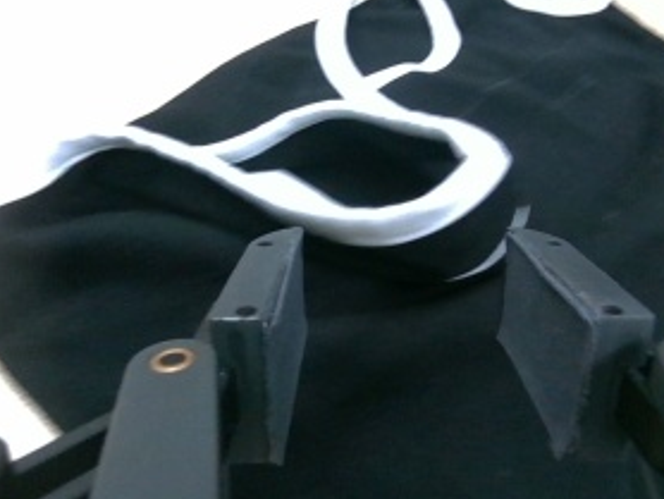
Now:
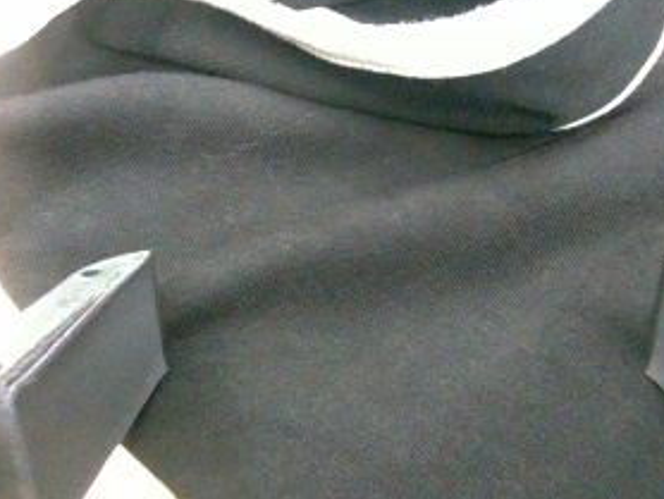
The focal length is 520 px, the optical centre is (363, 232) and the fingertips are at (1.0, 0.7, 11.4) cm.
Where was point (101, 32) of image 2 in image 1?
[102, 176]
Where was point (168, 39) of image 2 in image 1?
[158, 186]
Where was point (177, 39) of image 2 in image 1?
[166, 187]
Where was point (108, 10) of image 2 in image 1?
[111, 162]
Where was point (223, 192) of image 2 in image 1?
[191, 308]
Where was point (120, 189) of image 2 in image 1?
[110, 301]
